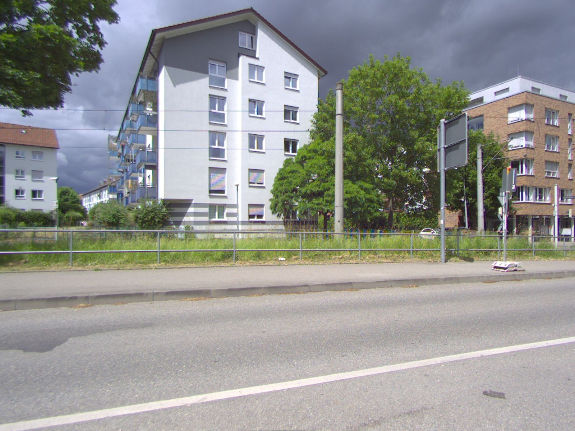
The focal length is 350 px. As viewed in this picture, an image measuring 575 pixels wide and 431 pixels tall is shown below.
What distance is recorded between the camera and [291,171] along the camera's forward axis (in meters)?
25.1

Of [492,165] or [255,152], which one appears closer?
[255,152]

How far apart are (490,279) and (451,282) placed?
1.41 m

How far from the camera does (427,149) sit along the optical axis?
24296 mm

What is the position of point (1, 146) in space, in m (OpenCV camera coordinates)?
(-40.14, -9.32, 49.41)

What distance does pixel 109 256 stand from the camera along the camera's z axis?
377 inches

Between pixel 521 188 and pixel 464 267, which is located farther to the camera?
pixel 521 188

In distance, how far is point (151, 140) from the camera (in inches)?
1179

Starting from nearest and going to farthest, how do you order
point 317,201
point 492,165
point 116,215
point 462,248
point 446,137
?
point 446,137
point 462,248
point 317,201
point 116,215
point 492,165

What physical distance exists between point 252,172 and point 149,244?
18.7 m

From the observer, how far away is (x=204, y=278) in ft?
24.2

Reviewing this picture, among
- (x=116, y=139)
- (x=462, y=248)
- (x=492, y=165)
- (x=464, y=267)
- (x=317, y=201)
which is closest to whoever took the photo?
(x=464, y=267)

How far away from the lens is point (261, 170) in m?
28.8

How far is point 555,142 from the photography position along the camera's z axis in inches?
1572

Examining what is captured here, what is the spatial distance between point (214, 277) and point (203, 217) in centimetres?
2015

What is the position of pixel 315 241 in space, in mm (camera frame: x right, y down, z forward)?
(932, 823, 11880)

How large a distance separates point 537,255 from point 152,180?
26.9 meters

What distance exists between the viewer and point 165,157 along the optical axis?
2558 centimetres

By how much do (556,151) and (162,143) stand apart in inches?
1641

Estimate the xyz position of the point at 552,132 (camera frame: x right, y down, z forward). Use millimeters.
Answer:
(29329, -8842, 39539)

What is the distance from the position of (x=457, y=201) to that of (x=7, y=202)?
5396cm

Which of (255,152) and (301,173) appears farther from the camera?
(255,152)

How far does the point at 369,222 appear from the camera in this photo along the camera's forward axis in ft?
192
